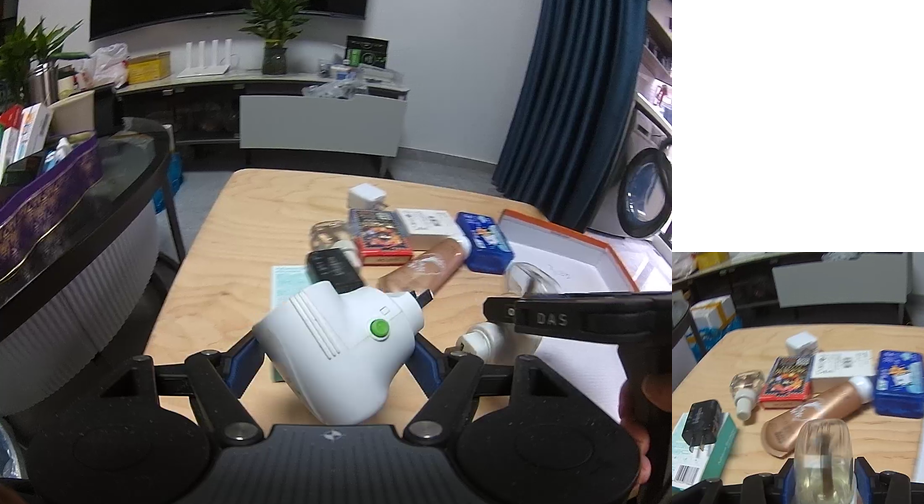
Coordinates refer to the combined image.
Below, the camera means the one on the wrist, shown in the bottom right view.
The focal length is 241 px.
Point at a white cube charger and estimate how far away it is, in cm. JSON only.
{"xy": [802, 343], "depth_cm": 34.8}
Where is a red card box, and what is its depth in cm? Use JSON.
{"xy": [789, 382], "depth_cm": 29.5}
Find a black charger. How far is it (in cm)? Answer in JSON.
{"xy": [702, 422], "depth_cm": 21.4}
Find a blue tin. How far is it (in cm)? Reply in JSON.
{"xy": [902, 382], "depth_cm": 25.3}
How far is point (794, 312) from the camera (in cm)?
143.4
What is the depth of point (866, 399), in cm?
26.1
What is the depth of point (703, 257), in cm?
113.3
